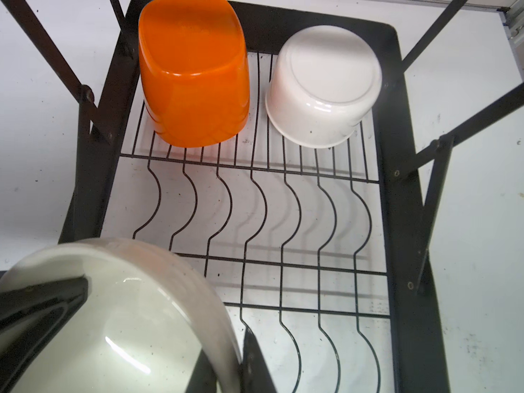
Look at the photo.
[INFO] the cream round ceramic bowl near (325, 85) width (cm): 9
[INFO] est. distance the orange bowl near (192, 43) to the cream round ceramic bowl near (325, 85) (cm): 12
